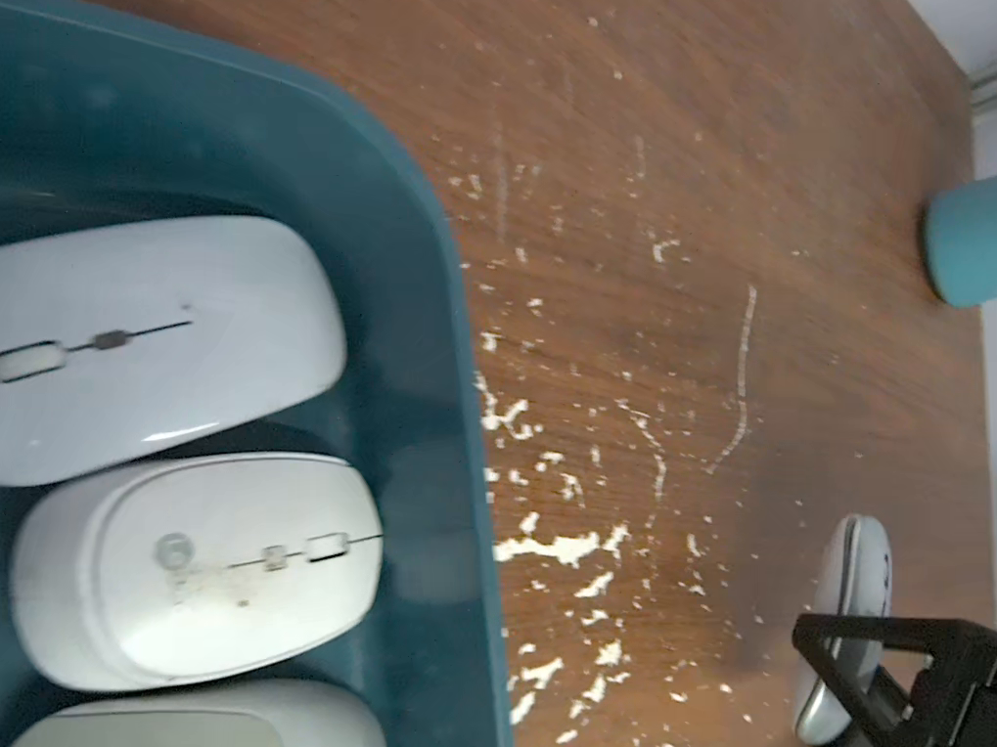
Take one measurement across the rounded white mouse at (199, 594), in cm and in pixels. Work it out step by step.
Real size ~ 5.5 cm
Endpoints: (184, 460), (209, 679)
Apparent size = sqrt((209 - 184)**2 + (679 - 460)**2) = 220 px
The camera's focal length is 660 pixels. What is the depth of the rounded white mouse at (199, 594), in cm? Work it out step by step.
Depth = focal length * real size / apparent size = 660 * 5.5 / 220 = 16.5 cm
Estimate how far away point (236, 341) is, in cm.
18.6
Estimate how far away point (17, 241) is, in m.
0.175
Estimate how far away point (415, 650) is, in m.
0.215
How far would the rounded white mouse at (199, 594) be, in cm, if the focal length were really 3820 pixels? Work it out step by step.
Depth = focal length * real size / apparent size = 3820 * 5.5 / 220 = 95.5 cm
